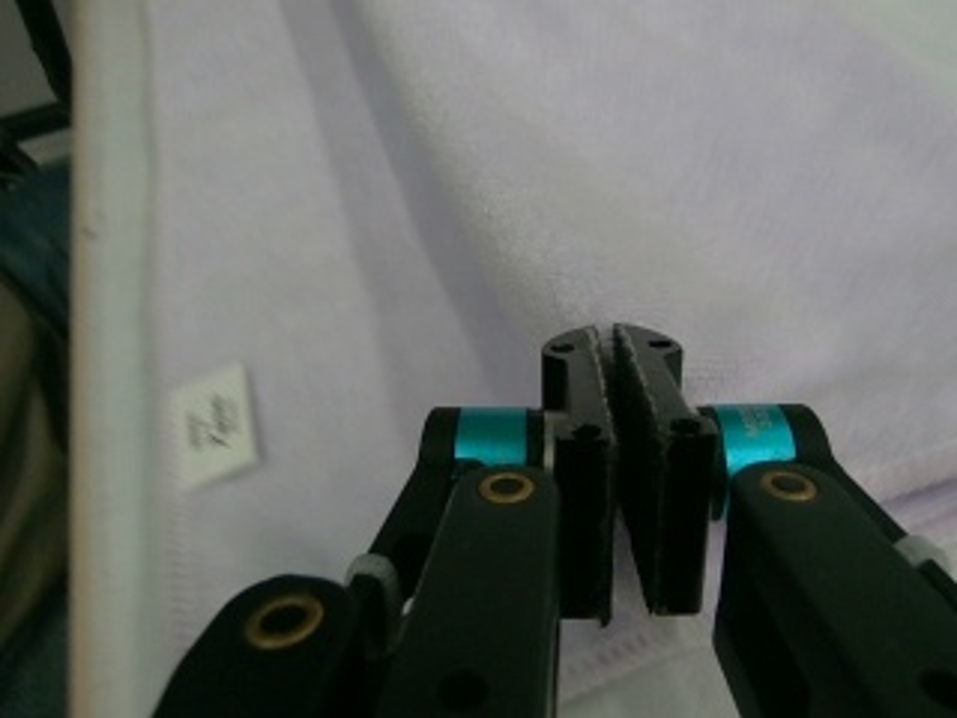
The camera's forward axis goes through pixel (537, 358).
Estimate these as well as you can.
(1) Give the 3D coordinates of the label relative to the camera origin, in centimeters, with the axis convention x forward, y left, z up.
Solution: (16.1, 8.0, -1.8)
